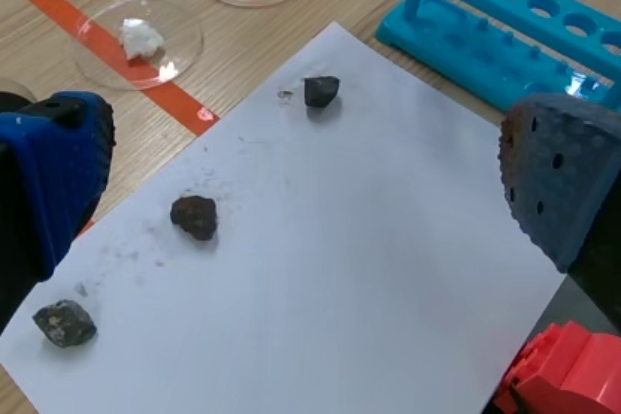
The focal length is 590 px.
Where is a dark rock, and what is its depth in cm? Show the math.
Location: (67, 326)
Edge pixels: (52, 304), (79, 344)
Size in the image = √((79 - 52)² + (344 - 304)²) = 48 px
Actual size ≈ 2.4 cm
Depth = focal length · actual size / size in the image = 590 · 2.4 / 48 = 29.5 cm
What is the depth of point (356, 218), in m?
0.336
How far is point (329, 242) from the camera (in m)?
0.327
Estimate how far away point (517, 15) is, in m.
0.332
